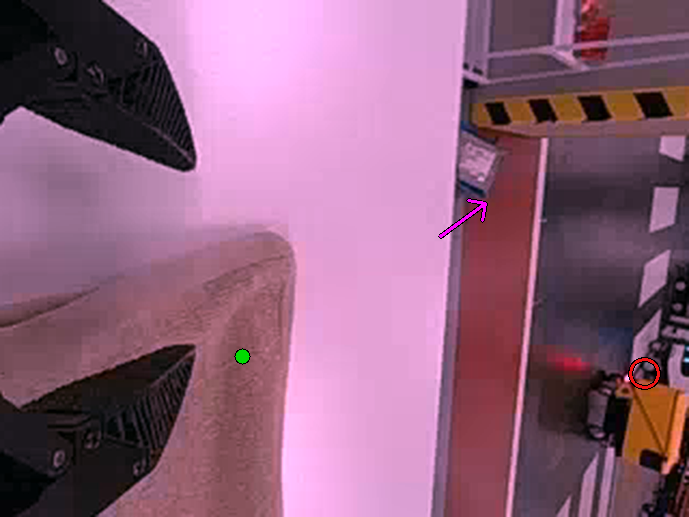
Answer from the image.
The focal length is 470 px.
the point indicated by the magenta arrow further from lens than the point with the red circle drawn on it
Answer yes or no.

no

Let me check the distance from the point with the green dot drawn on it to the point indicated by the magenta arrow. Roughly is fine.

approx 2.1 m

